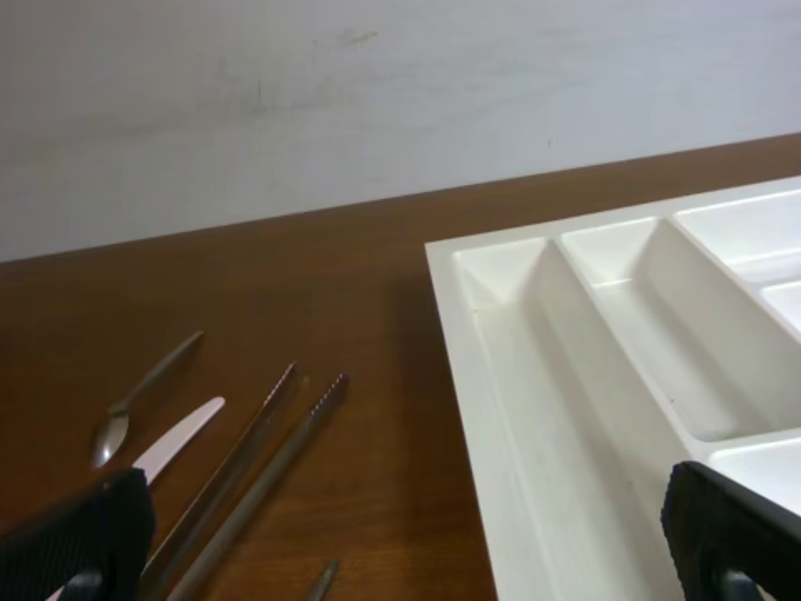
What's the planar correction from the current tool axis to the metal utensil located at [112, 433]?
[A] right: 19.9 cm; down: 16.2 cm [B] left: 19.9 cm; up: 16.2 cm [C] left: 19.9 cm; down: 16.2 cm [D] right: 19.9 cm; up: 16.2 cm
C

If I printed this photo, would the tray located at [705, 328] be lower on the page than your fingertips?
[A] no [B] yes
A

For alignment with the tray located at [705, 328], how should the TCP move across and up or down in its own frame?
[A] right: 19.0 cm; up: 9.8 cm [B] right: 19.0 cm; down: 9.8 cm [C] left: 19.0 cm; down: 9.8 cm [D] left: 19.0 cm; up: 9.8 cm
B

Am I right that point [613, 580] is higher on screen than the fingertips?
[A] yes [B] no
B

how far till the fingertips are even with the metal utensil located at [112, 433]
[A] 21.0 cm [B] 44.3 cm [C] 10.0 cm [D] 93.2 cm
A

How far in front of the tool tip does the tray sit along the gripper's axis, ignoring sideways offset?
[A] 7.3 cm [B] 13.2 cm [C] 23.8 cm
C

